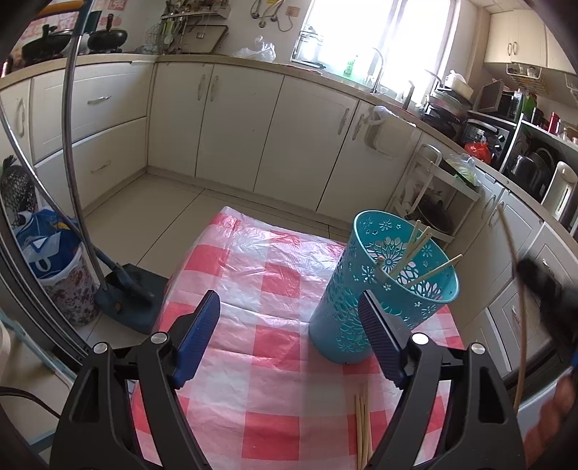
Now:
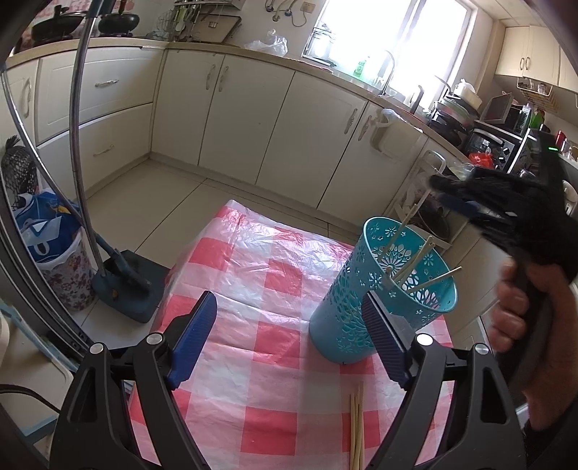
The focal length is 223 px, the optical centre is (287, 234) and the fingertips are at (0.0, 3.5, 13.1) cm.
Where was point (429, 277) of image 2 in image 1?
[429, 269]
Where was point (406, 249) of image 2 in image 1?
[403, 242]
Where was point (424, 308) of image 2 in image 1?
[423, 300]
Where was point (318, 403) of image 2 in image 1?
[321, 405]
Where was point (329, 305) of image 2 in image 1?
[326, 304]
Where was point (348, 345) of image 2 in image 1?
[348, 344]
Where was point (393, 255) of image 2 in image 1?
[390, 249]
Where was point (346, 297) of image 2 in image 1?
[341, 294]
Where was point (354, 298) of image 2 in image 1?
[350, 294]
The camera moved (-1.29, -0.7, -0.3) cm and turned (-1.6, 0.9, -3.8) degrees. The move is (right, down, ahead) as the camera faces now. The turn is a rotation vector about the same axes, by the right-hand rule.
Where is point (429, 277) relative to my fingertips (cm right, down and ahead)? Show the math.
Same point in image 1: (429, 269)
Lens distortion: too large to triangulate
Depth ≈ 23.2 cm
Right of the camera ≈ 17.7 cm
Down from the camera ≈ 5.3 cm
Offset = (right, down, depth) − fingertips = (17.7, 5.3, 23.2) − (0.0, 3.5, 13.1) = (17.7, 1.8, 10.1) cm
Would closing now pinch that exact spot? no
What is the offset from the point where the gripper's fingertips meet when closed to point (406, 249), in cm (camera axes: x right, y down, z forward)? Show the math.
Same point in image 1: (403, 242)
Lens distortion: too large to triangulate
Depth ≈ 25.9 cm
Right of the camera ≈ 15.4 cm
Down from the camera ≈ 1.9 cm
Offset = (right, down, depth) − fingertips = (15.4, 1.9, 25.9) − (0.0, 3.5, 13.1) = (15.4, -1.6, 12.8) cm
Would closing now pinch that exact spot? no
